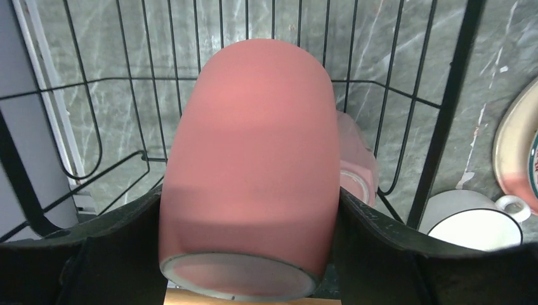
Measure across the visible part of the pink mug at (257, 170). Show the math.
Actual span ≈ 6.7 cm
Edges: (170, 157), (338, 182)
Span in the image = √((338 − 170)² + (182 − 157)²) = 170 px
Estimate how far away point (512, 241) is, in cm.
30.3
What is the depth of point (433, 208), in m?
0.314
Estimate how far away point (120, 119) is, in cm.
34.8
